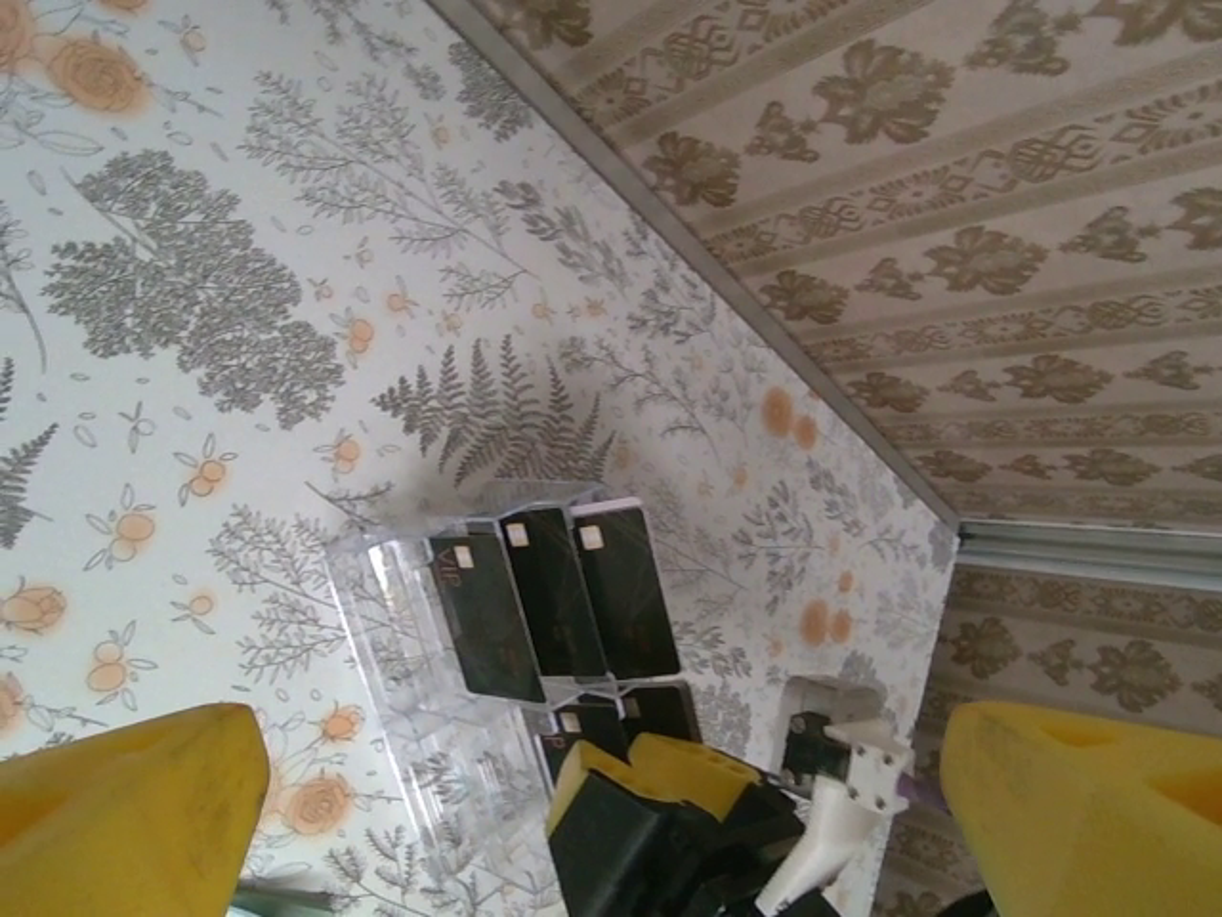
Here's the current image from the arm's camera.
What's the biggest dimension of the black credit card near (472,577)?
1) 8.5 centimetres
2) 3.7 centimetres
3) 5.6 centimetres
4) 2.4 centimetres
1
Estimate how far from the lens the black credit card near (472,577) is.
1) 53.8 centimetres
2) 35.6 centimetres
2
